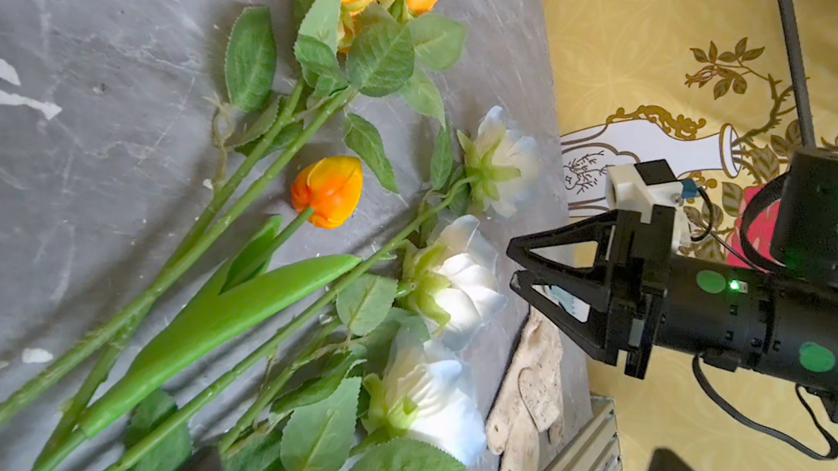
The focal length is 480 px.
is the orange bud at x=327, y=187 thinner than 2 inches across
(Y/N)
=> Y
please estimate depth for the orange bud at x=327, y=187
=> around 10.0 inches
